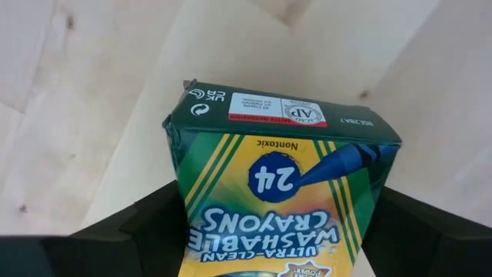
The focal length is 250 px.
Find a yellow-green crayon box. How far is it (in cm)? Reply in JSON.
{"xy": [282, 158], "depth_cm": 7.0}
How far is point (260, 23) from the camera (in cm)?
10.7
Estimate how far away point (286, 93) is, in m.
0.116
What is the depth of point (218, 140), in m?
0.068
